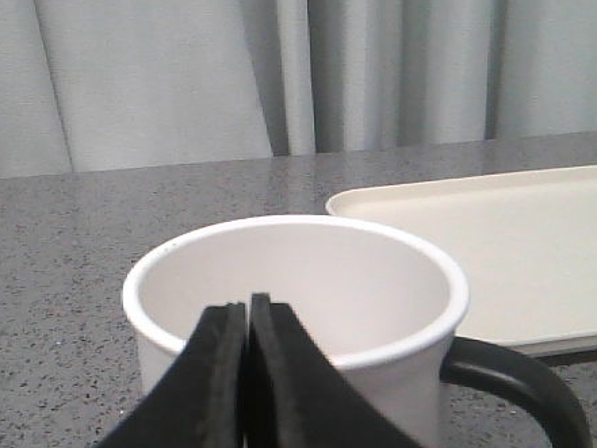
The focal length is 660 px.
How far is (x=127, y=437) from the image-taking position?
0.232ft

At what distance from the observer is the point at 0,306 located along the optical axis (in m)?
0.36

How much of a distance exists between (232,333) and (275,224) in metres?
0.12

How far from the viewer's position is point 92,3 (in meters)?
0.55

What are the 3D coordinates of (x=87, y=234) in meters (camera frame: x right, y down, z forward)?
(-0.147, 0.008, 0.455)

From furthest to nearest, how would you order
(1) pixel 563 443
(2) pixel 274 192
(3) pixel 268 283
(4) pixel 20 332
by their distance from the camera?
(2) pixel 274 192 > (4) pixel 20 332 > (3) pixel 268 283 > (1) pixel 563 443

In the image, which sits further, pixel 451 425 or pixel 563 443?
pixel 451 425

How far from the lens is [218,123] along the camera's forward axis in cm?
60.9

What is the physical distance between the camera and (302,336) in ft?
0.33

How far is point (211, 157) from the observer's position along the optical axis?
61.9 cm

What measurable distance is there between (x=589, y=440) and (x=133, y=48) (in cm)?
50.1

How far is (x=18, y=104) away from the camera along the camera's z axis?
56.5cm

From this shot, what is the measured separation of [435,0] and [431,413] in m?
0.54

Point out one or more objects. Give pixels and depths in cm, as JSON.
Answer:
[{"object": "plate", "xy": [516, 259], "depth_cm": 40.0}]

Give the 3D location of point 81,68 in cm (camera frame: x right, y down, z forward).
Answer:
(-19.0, -13.7, 56.8)

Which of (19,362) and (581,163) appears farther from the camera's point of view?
(581,163)

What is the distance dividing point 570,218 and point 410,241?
288mm

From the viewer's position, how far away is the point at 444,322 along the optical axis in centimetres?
16.3
